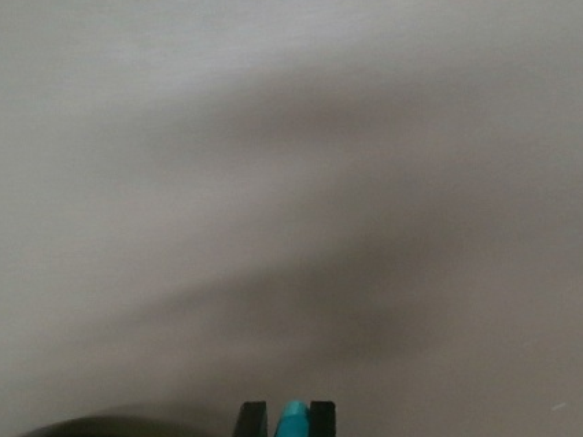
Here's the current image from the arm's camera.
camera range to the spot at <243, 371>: 10.4 in
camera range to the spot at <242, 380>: 10.4 in
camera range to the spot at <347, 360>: 10.3 in
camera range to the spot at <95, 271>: 9.9 in
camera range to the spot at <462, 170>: 9.2 in
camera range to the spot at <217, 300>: 10.0 in
